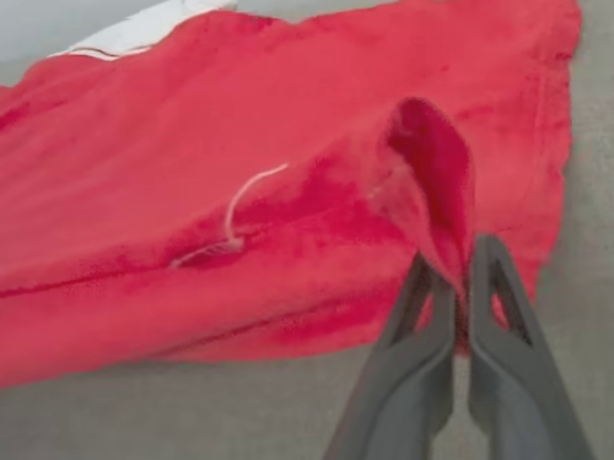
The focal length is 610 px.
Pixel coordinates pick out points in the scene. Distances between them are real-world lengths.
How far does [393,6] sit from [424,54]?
5.6 centimetres

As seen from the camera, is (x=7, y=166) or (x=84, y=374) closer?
(x=84, y=374)

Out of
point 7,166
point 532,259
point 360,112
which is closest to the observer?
point 532,259

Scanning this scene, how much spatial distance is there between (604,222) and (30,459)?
0.829 feet

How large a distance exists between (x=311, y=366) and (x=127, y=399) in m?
0.085

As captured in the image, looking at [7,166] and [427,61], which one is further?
[7,166]

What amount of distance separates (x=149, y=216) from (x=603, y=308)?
196mm

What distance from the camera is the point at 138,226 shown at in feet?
0.956

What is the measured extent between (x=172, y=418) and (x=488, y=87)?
0.622 feet

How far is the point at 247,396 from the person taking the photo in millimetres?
257

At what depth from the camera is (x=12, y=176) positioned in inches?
15.06

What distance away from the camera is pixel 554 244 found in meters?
0.230

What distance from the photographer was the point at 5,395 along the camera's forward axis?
0.317 meters

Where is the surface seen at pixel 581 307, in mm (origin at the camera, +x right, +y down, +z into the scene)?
(99, 30, 213)

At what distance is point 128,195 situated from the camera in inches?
12.57

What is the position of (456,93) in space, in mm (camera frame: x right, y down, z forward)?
(67, -62, 269)

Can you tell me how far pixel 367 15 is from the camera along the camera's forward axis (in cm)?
35.0

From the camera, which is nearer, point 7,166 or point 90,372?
point 90,372

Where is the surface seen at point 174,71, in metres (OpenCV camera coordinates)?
(-0.080, -0.098, 0.393)

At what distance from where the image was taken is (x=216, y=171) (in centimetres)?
30.6

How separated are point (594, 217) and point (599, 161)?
2.9cm

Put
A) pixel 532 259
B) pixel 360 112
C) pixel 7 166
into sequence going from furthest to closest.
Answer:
pixel 7 166
pixel 360 112
pixel 532 259

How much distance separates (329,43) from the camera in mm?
348
